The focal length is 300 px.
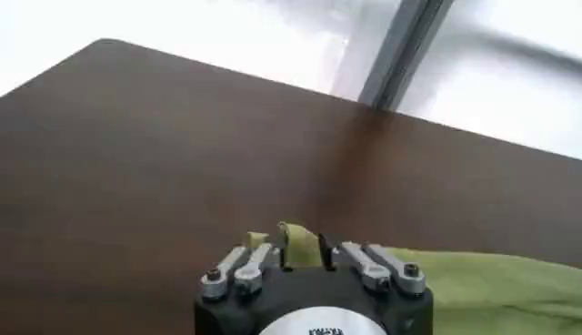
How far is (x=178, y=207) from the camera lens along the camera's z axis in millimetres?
285

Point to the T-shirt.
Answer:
(300, 244)

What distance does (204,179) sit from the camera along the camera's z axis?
319mm

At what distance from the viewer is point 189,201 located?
29.2 cm

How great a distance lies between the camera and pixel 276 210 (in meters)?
0.311

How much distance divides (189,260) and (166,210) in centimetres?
5.9

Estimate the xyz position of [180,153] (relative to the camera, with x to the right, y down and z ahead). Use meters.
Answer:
(-0.126, -0.017, 0.342)

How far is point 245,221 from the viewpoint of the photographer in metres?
0.290

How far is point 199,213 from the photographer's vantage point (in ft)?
0.935

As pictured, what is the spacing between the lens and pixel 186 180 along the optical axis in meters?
0.312

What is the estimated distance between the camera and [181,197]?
29.5cm

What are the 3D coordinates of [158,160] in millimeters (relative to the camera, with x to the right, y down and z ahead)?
(-144, -8, 325)
